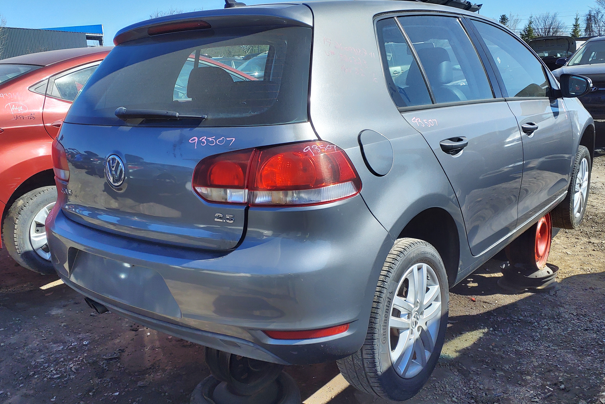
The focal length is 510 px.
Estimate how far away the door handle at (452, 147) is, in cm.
192.0
